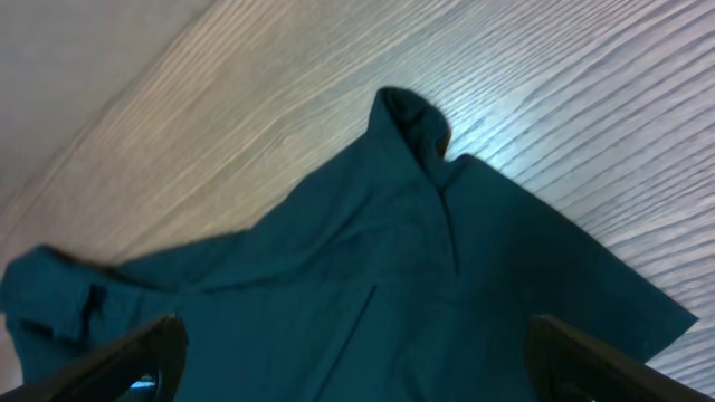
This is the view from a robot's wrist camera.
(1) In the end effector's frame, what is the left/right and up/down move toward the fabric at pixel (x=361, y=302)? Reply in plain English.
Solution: You'd move 5 mm to the right and 135 mm down.
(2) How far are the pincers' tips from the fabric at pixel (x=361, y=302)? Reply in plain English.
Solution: About 218 mm straight-line.
